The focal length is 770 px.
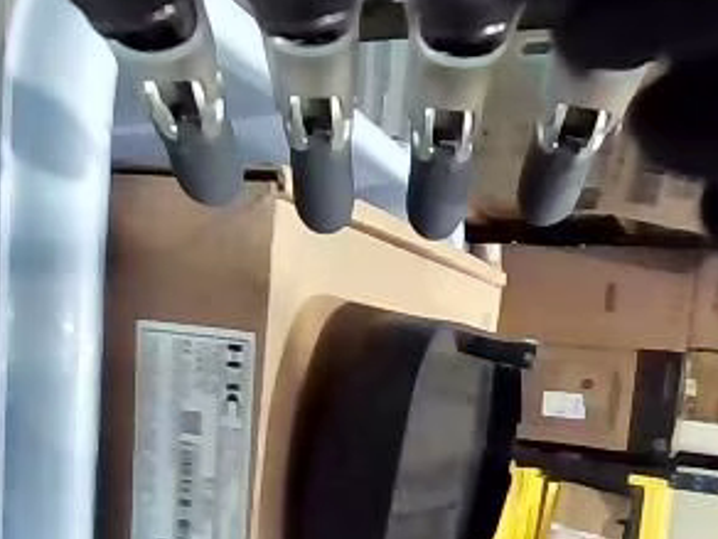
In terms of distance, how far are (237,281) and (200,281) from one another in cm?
1.5

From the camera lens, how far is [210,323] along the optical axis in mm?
281

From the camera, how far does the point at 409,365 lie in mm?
294

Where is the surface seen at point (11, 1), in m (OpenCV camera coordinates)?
(-0.295, -0.219, 0.731)

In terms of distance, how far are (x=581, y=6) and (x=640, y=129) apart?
0.094 feet

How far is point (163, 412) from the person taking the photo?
283mm

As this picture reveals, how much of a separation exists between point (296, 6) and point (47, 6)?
0.203 metres

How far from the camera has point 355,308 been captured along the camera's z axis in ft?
1.076

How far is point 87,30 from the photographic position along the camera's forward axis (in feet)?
0.965

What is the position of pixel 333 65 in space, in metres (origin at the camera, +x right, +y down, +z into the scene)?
(-0.004, -0.033, 0.141)

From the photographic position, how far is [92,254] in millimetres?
290

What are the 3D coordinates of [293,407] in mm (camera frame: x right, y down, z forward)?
(-25, 52, 288)

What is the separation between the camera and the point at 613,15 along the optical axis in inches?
3.93

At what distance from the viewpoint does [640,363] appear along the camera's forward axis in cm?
168.4

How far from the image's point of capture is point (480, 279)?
0.500m
